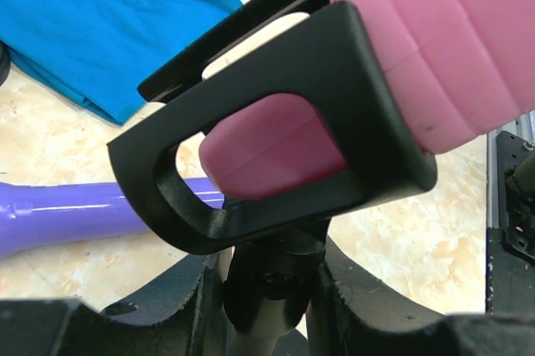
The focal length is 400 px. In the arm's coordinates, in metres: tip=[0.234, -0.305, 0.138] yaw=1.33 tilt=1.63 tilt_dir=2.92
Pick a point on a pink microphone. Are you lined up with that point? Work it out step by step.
Pink microphone: pixel (498, 32)
Going straight down, the gripper lands at: (210, 353)
Offset right in the image ~ 0.006 m
Offset up in the image ~ -0.034 m, after correcting for the viewing angle (in raw pixels, the point is above the landing spot)
Image right, in the arm's axes = (cos(yaw), sin(yaw)) = (cos(1.33), sin(1.33)) = (0.238, 0.971)
Image up, in the arm's axes = (-sin(yaw), cos(yaw)) = (-0.971, 0.238)
Move = offset right * image right + offset up * image up = 0.006 * (0.238, 0.971) + (-0.034) * (-0.971, 0.238) = (0.034, -0.002) m
New position = tip + move = (0.234, -0.305) + (0.034, -0.002) = (0.268, -0.307) m
Distance to move = sqrt(0.034**2 + (-0.002)**2) = 0.034 m
Lined up (within 0.02 m)? 0.034 >= 0.02, so no
